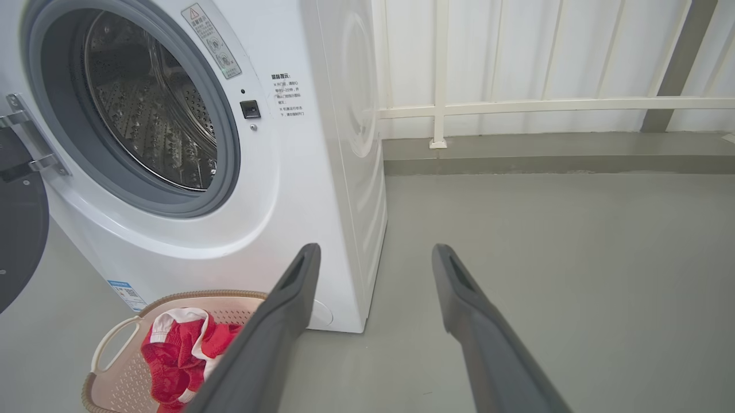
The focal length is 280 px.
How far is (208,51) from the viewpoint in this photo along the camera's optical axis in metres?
0.30

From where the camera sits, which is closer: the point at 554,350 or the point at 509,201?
the point at 554,350

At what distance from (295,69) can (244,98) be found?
3.29 inches

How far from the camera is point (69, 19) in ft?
1.00

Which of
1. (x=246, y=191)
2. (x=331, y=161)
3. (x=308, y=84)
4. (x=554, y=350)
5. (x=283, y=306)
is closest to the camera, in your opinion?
(x=283, y=306)

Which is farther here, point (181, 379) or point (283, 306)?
point (181, 379)

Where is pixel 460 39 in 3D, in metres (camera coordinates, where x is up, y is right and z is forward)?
(0.537, 0.302, 0.895)

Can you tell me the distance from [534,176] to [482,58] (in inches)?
17.22

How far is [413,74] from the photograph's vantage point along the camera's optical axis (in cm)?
95.9

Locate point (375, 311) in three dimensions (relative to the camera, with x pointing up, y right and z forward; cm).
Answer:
(-22.0, 1.8, 58.2)

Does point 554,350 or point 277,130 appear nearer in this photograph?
point 277,130

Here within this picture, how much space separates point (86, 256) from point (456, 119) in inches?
44.43

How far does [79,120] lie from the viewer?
409mm

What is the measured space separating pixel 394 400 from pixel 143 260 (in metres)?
0.51

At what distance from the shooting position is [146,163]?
0.49 m

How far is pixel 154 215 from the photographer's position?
46.6 cm

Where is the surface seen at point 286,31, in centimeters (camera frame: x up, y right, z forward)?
(16.7, -7.8, 26.6)

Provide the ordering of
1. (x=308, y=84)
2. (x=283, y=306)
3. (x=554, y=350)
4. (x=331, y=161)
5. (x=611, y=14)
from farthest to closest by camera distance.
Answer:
(x=611, y=14)
(x=554, y=350)
(x=331, y=161)
(x=308, y=84)
(x=283, y=306)

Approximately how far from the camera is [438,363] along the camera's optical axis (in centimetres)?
47.8

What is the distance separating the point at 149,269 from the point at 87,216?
137 mm

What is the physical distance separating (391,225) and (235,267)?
18.05 inches

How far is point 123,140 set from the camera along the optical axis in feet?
1.55

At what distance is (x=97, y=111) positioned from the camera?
0.43 meters
